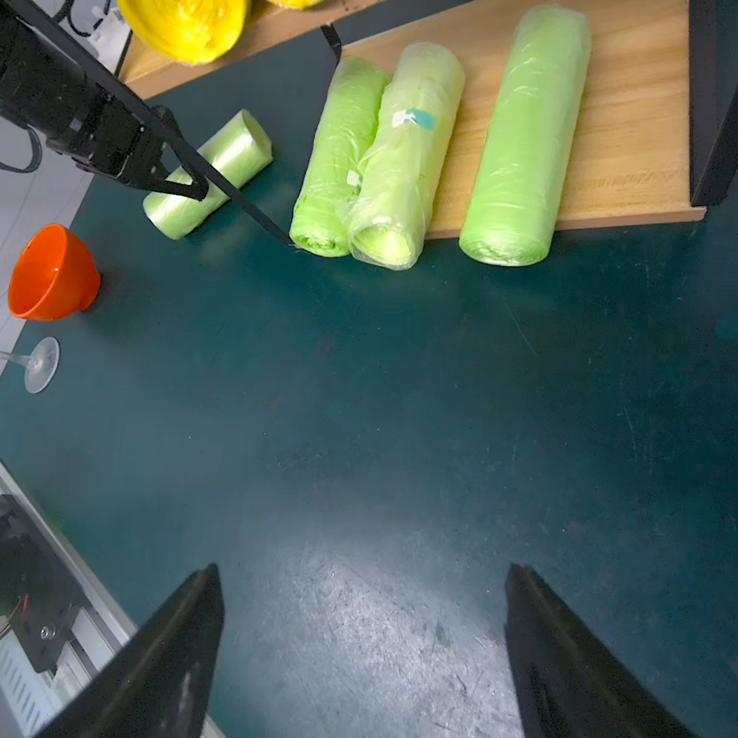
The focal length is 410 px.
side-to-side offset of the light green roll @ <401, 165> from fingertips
Right 0.027 m.
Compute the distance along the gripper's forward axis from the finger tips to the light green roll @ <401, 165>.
0.232 m.
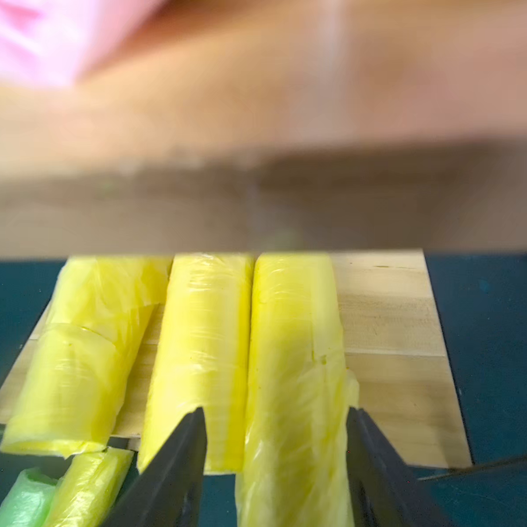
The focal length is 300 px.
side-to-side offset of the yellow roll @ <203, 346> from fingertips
Left 0.037 m.
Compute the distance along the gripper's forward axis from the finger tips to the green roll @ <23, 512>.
0.089 m.
